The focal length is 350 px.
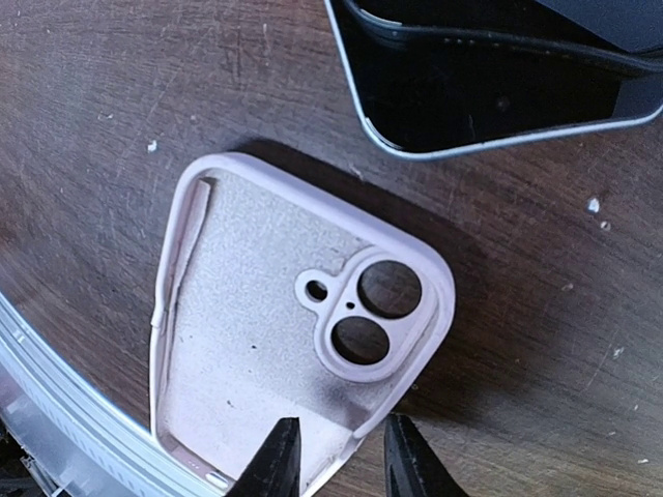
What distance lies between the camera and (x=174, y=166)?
0.310 ft

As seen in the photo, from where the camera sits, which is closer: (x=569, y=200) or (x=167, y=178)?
(x=569, y=200)

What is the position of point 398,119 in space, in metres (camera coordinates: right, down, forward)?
(0.012, -0.024, 0.064)

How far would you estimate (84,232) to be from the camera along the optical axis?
4.65 inches

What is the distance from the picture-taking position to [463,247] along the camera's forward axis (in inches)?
3.09

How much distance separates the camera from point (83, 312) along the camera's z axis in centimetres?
13.8

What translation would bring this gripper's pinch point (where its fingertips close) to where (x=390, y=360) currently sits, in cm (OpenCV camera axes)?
(1.3, -2.3, 0.0)

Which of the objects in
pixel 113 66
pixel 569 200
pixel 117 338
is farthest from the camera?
pixel 117 338

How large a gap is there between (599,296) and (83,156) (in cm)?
17.2

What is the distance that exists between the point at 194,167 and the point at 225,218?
0.017m

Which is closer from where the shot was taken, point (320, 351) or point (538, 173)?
point (538, 173)

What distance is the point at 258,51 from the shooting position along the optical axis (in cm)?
7.7

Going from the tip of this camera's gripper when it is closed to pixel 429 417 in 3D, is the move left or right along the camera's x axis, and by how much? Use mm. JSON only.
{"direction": "right", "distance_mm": 27}

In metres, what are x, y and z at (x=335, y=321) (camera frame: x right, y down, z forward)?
(0.000, 0.020, 0.093)

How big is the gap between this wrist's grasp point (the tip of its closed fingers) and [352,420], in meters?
0.012

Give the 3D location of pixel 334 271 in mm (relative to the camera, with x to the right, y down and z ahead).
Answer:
(-1, 6, 88)

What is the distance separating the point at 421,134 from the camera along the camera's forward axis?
0.064m

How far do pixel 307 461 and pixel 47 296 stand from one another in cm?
16.3

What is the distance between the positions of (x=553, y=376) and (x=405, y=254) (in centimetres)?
5.7

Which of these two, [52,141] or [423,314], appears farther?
[52,141]

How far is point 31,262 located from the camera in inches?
5.68

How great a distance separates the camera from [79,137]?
0.341ft

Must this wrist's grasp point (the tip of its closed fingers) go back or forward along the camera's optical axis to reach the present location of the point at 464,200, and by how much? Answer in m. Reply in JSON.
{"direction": "back", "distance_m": 0.017}

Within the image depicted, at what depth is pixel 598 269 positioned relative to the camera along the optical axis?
0.069 meters

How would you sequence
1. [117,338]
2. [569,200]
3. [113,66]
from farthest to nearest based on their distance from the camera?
[117,338] > [113,66] > [569,200]

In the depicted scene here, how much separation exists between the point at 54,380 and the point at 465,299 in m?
0.272

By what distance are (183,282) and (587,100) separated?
0.388 ft
